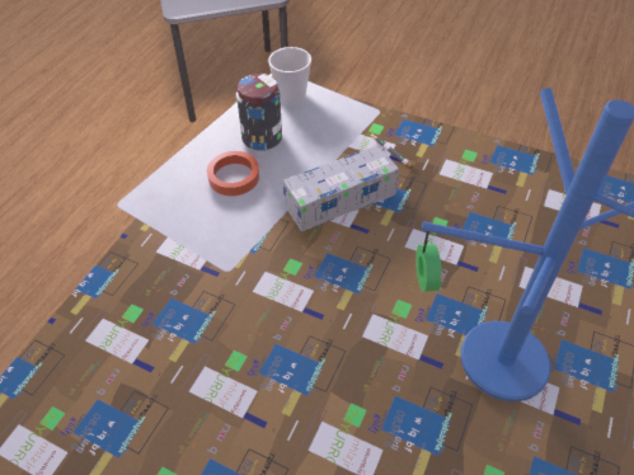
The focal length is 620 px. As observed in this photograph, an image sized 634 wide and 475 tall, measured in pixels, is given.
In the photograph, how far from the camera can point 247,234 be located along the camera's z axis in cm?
111.3

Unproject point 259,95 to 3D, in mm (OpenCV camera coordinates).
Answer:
(-108, -268, 1146)

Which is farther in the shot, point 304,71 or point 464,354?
point 304,71

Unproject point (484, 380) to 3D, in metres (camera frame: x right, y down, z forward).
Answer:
(0.241, 0.205, 0.924)

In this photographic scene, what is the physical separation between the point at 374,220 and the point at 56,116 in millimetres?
1768

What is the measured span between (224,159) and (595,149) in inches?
29.67

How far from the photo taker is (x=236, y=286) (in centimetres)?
104.2

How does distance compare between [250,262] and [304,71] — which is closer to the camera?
[250,262]

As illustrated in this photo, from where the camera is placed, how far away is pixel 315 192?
108.3 cm

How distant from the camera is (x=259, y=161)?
1.230 m

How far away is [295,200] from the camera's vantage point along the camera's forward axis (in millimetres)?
1077

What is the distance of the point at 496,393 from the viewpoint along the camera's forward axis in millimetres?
913

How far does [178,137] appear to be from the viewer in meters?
2.314

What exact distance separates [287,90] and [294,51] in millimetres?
90

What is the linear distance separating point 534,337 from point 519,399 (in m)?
0.107

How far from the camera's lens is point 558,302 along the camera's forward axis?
1.024m
